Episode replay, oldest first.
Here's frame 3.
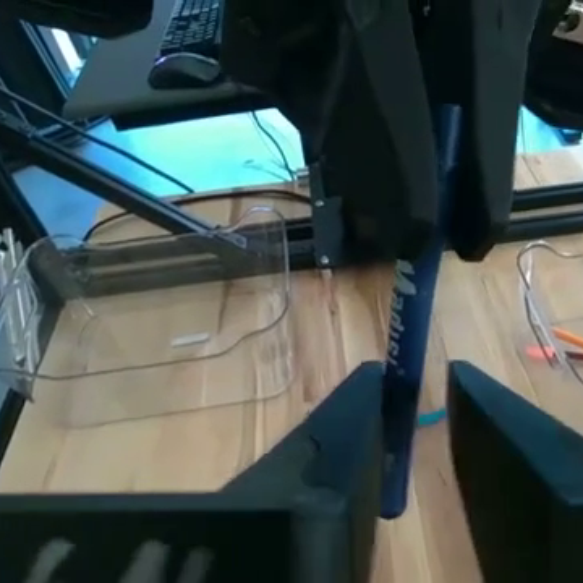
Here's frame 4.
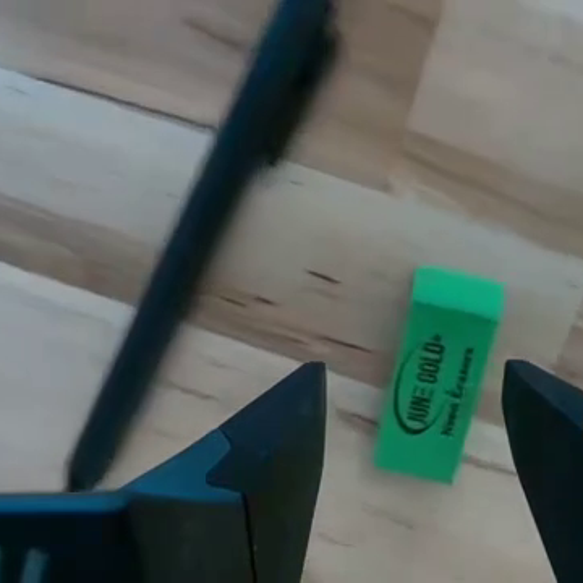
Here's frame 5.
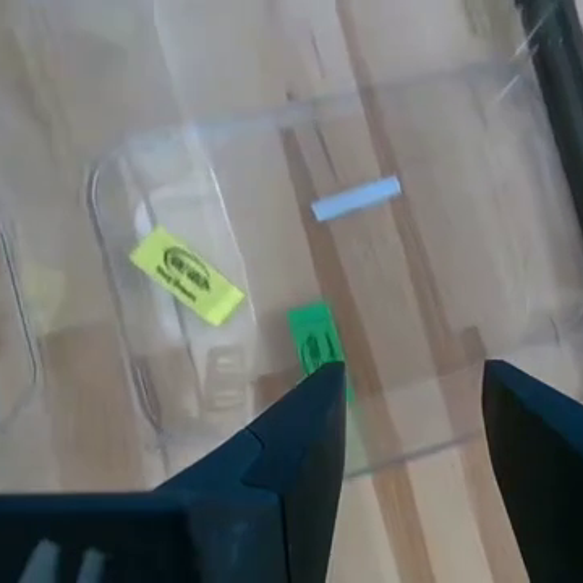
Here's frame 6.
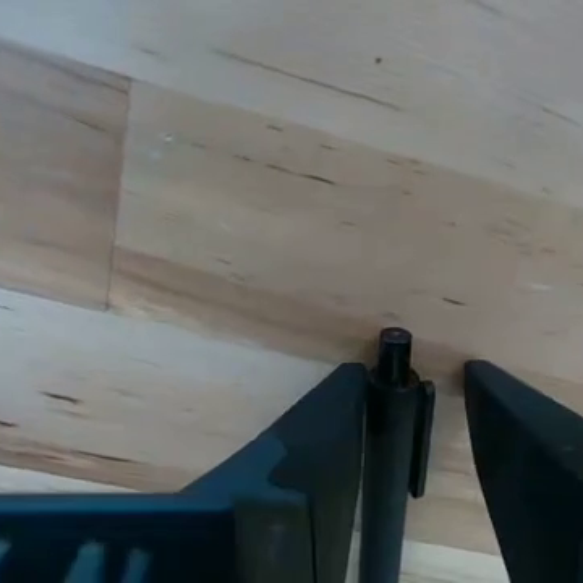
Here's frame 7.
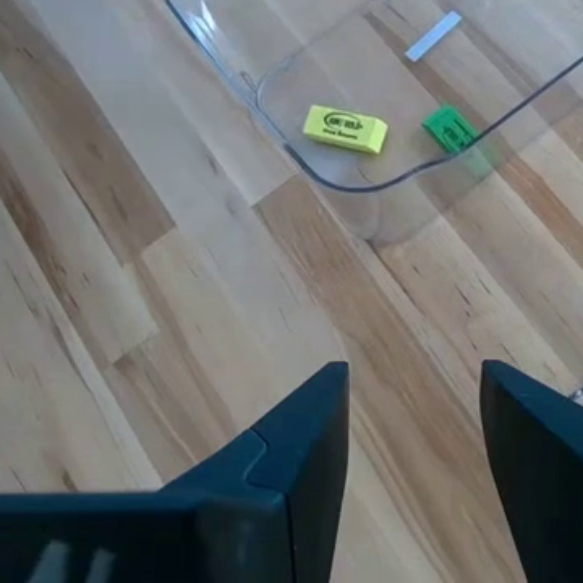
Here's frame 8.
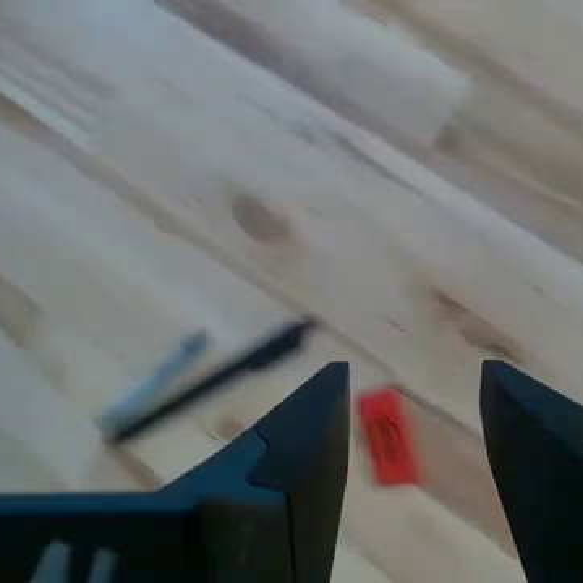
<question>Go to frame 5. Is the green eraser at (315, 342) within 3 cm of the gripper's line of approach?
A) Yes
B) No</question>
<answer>B) No</answer>
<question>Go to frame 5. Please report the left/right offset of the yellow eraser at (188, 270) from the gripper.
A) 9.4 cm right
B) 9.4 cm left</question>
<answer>B) 9.4 cm left</answer>
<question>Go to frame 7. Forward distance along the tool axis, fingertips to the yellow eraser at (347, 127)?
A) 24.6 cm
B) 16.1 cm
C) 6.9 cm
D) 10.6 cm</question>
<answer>A) 24.6 cm</answer>
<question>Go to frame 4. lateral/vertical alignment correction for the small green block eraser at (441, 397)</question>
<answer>0.5 cm right; 0.8 cm down</answer>
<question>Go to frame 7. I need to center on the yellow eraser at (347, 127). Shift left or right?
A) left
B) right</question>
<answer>A) left</answer>
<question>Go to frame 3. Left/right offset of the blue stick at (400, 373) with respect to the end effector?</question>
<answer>0.5 cm left</answer>
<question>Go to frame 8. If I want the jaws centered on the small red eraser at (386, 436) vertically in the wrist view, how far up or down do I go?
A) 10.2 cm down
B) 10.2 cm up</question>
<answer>A) 10.2 cm down</answer>
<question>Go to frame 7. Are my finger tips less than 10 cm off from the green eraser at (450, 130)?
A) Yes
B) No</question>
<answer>B) No</answer>
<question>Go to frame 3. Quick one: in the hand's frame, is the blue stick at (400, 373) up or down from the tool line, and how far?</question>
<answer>0.3 cm up</answer>
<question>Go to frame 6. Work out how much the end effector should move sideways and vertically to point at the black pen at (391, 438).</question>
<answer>0.7 cm left; 0.4 cm down</answer>
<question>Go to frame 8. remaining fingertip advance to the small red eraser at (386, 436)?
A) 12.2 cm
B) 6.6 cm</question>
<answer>A) 12.2 cm</answer>
